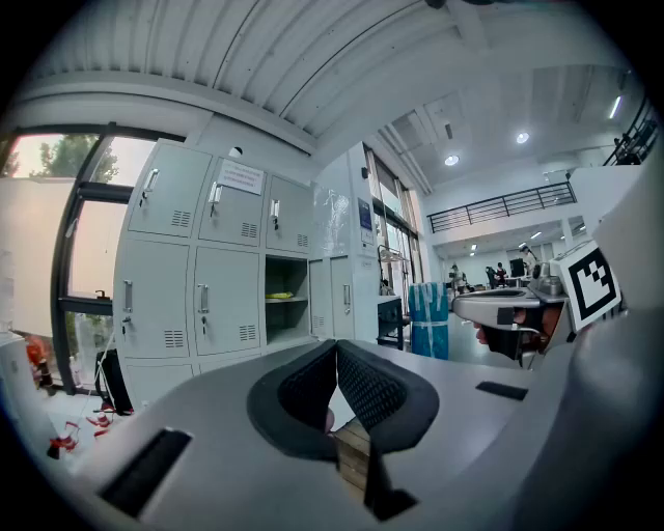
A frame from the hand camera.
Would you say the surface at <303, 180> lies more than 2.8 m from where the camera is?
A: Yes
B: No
B
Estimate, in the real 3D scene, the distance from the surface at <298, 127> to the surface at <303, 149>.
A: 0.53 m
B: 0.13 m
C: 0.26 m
C
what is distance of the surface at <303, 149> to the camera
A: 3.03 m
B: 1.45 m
B
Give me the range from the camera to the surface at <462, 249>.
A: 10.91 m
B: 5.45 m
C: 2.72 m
B
